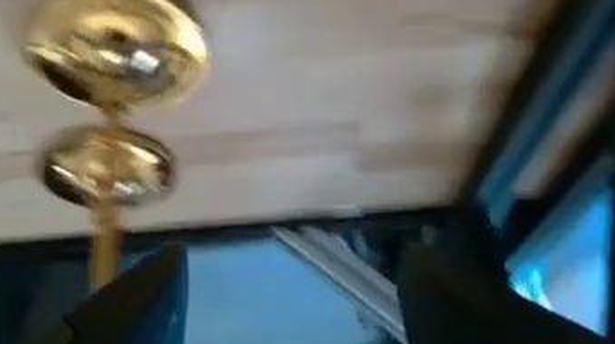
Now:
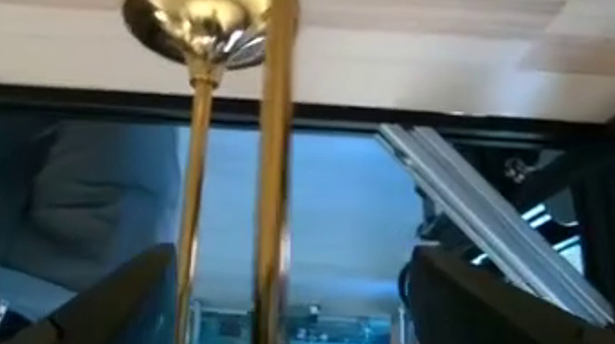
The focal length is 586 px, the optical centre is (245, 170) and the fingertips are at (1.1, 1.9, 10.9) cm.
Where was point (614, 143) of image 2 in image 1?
[456, 218]
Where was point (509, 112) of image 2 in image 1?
[362, 204]
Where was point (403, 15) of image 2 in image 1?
[249, 147]
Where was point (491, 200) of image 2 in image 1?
[371, 280]
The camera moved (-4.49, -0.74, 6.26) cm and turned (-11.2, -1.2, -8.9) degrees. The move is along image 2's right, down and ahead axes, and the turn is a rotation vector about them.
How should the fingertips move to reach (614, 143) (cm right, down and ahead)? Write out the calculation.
In image 1: (456, 218)
Lens distortion: small
Without the rotation = (456, 218) rotated by (11.2, 1.2, 8.9) degrees = (468, 137)
Disparity in x = 468 - 614 = -146 px
Pixels from centre = 468 - 245 = 223 px
Depth = (focal length * move right - pixels from centre * move ahead) / disparity = (586 * (-4.49) - 223 * 6.26) / (-146) = (-2631.14 - 1395.98) / (-146) = -4027.12 / (-146) = 27.6 cm
Right of the camera = (x - centre x) * depth / focal length = (614 - 245) * 27.6 / 586 = 17.4 cm
Down from the camera = (y - centre y) * depth / focal length = (143 - 170) * 27.6 / 586 = -1.3 cm
Offset = (right, down, depth) - fingertips = (17.4, -1.3, 27.6) - (1.1, 1.9, 10.9) = (16.3, -3.2, 16.7) cm
Between the fingers? no
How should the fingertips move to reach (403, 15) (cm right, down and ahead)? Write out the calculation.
In image 1: (249, 147)
Lens distortion: small
Without the rotation = (249, 147) rotated by (11.2, 1.2, 8.9) degrees = (274, 32)
Disparity in x = 274 - 403 = -129 px
Pixels from centre = 274 - 245 = 29 px
Depth = (focal length * move right - pixels from centre * move ahead) / disparity = (586 * (-4.49) - 29 * 6.26) / (-129) = (-2631.14 - 181.54) / (-129) = -2812.68 / (-129) = 21.8 cm
Right of the camera = (x - centre x) * depth / focal length = (403 - 245) * 21.8 / 586 = 5.9 cm
Down from the camera = (y - centre y) * depth / focal length = (15 - 170) * 21.8 / 586 = -5.8 cm
Offset = (right, down, depth) - fingertips = (5.9, -5.8, 21.8) - (1.1, 1.9, 10.9) = (4.8, -7.7, 10.9) cm
Between the fingers? no
